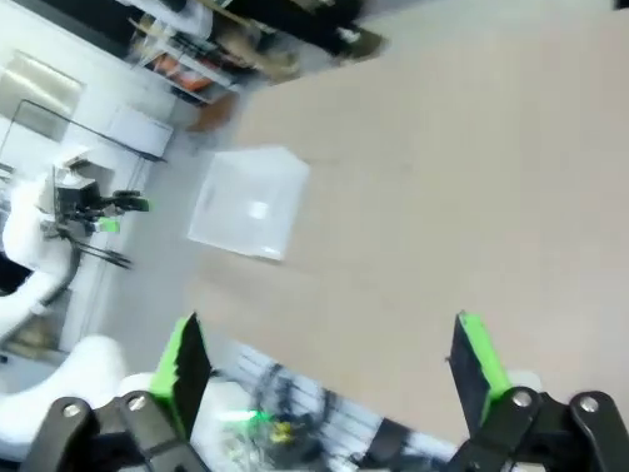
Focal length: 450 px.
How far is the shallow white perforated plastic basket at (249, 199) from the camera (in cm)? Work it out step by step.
Actual size ≈ 23.6 cm
Opposite edges: (234, 251), (265, 146)
Size in the image = sqrt((265 - 234)^2 + (251 - 146)^2) = 109 px
Depth = focal length * actual size / size in the image = 450 * 23.6 / 109 = 97.4 cm
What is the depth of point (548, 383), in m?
0.424
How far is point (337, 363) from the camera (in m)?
0.657
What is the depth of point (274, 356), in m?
0.763
